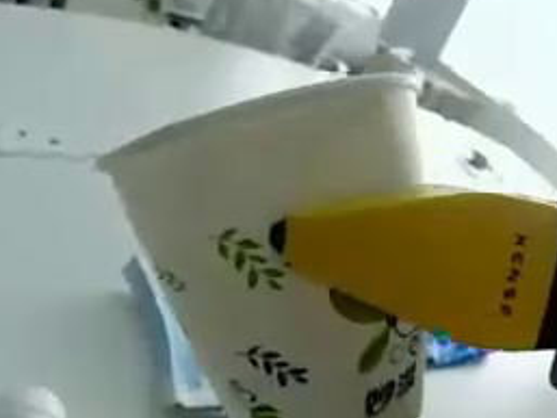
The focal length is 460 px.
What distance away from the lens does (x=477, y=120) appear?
241.7cm

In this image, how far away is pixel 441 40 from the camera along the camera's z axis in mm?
2607

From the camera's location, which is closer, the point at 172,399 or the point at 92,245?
the point at 172,399

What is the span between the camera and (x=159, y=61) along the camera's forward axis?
71.7cm

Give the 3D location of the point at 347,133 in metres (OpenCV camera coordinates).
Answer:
(0.012, -0.013, 0.078)

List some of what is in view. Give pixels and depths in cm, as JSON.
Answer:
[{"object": "flat plastic packet", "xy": [167, 341], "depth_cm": 24.1}, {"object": "white power strip", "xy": [37, 141], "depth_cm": 38.8}, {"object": "white paper cup", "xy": [295, 286], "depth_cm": 8.1}]

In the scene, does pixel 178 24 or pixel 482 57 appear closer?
pixel 482 57

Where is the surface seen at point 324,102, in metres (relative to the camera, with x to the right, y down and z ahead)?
(0.008, -0.018, 0.076)

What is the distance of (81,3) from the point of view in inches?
102.37

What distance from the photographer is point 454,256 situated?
2.77 inches

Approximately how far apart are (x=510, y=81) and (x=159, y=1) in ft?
7.420

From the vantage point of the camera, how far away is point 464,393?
36.2 centimetres

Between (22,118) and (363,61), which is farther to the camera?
(363,61)

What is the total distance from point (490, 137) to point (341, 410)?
8.496 ft

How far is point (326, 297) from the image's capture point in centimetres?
8.2

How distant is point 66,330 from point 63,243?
3.10 inches

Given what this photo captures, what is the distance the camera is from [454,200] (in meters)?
0.070

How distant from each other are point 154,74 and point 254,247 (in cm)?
63.9
